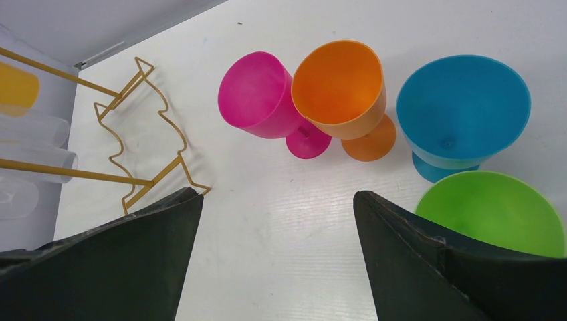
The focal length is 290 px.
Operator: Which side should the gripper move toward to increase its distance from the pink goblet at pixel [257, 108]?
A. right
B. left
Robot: A.
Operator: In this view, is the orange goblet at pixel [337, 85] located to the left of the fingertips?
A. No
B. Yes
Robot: A.
